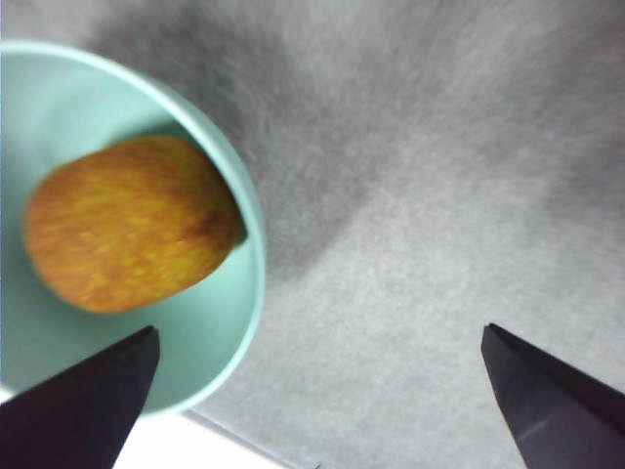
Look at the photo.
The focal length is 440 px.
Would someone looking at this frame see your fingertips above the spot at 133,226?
No
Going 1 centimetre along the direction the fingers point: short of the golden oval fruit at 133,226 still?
Yes
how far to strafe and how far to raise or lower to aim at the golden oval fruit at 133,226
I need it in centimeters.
Left by 5.9 centimetres; up by 2.5 centimetres
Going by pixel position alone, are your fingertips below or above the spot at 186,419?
Above
